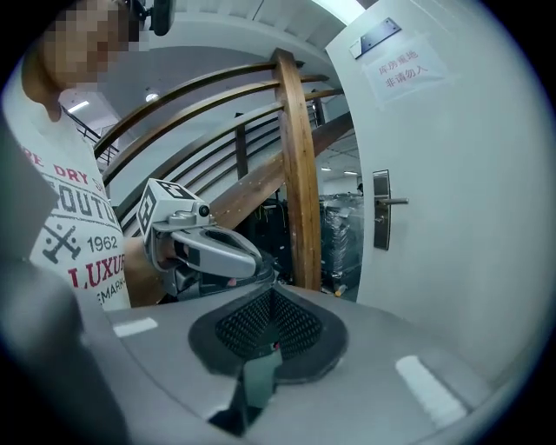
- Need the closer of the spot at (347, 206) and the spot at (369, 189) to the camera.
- the spot at (369, 189)
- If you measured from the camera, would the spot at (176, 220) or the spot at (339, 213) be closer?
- the spot at (176, 220)
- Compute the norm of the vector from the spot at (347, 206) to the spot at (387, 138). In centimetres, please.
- 85.7 cm
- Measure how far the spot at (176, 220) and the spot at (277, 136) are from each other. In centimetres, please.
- 248.9 cm
